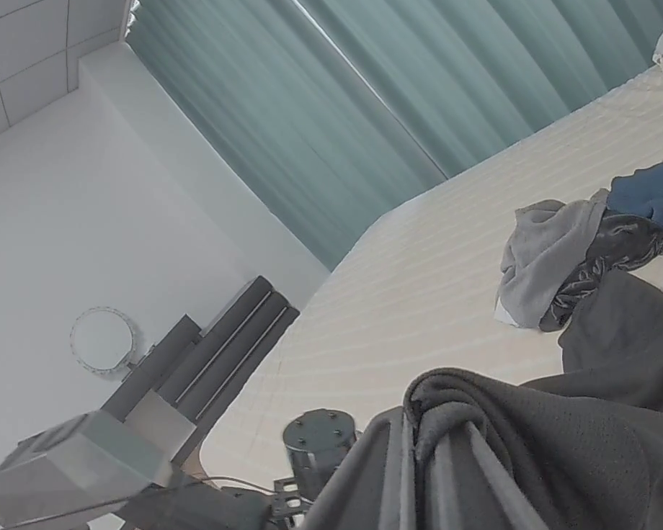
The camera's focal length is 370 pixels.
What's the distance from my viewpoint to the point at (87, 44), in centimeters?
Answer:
About 255.3 centimeters
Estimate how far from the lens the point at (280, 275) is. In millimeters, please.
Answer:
About 3226 millimeters
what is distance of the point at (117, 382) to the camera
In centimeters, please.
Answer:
About 268.5 centimeters
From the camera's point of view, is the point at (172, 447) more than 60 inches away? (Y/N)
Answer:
Y
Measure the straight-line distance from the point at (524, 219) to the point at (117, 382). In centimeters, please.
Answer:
About 304.3 centimeters
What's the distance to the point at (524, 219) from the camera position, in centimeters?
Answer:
About 56.5 centimeters
